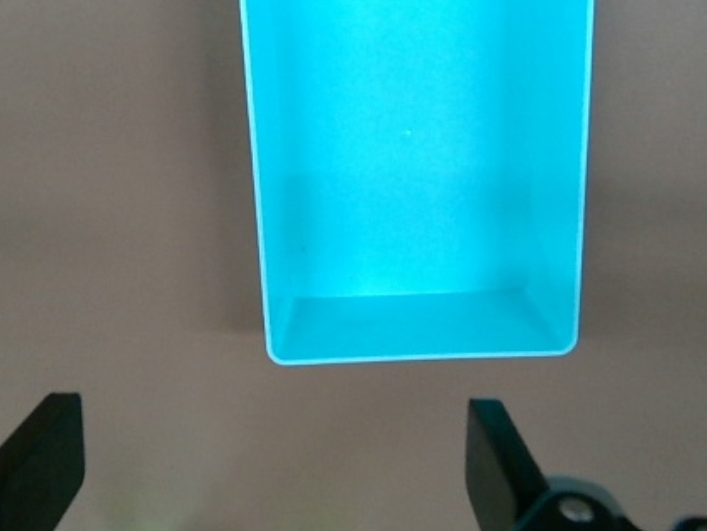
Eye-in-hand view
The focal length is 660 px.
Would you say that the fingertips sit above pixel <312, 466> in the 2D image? yes
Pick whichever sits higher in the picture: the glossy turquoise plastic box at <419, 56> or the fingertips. the glossy turquoise plastic box at <419, 56>
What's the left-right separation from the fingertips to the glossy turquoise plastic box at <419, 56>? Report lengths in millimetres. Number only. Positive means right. +95
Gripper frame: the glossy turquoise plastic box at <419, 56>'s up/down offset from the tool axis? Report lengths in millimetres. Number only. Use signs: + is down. -110
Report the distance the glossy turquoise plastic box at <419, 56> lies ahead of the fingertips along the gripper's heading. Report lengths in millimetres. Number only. 406
